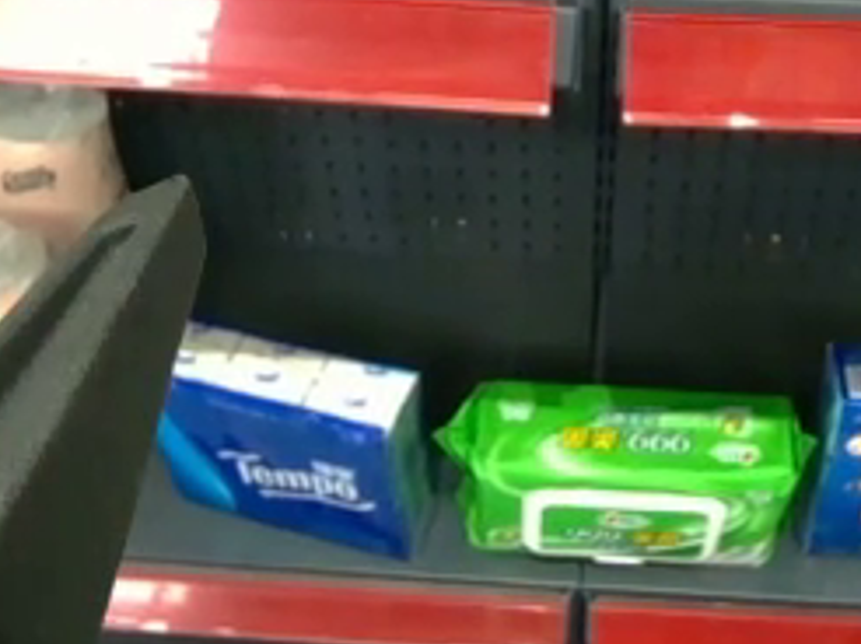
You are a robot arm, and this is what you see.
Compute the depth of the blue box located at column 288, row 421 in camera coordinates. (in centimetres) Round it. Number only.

59

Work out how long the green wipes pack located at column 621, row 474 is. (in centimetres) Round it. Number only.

18

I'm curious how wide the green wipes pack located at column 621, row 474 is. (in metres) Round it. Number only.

0.10

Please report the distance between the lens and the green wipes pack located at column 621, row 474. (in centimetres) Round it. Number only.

62

